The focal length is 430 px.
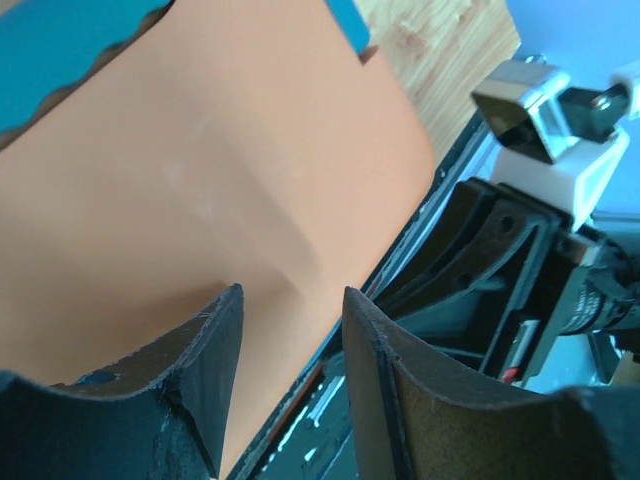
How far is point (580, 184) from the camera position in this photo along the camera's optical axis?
0.195 metres

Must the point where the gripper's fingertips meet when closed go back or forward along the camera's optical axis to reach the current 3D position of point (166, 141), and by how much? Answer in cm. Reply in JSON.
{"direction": "back", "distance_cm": 1.9}

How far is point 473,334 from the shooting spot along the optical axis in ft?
0.714

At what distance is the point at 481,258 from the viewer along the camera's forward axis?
0.656 ft

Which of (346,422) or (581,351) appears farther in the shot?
(581,351)

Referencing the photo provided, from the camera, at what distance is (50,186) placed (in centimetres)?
11.2

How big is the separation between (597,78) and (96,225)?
0.620 metres

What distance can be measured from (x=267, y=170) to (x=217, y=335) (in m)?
0.072

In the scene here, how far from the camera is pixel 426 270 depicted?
0.221m

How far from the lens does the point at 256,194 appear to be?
151mm

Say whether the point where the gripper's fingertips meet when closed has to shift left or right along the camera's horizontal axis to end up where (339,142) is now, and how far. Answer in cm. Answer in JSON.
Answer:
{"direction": "right", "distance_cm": 1.8}

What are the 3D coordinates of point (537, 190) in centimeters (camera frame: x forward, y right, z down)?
(21.1, 10.3, -2.3)

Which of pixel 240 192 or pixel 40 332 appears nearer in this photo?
pixel 40 332

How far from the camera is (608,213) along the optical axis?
0.716 metres

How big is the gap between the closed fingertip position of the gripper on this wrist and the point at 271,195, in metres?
0.036

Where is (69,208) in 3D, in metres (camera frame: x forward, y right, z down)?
(0.115, -0.069, -0.009)

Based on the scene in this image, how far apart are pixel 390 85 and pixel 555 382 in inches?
25.09

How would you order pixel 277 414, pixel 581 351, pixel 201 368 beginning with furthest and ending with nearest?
pixel 581 351 > pixel 277 414 > pixel 201 368

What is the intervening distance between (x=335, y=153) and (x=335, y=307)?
0.062m

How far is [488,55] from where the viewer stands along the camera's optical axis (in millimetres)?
486

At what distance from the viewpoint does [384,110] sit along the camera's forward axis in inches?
7.30

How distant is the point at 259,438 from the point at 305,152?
27.8cm

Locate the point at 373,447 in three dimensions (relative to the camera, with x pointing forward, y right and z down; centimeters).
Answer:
(9.1, 1.1, 4.4)

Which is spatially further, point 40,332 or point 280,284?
point 280,284

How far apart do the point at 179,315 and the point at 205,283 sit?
0.52 inches

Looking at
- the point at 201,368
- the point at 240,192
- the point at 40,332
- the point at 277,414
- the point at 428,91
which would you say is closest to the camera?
the point at 201,368

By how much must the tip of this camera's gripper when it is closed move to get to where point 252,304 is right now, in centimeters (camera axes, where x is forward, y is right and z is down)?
(0.5, -1.3, 0.4)
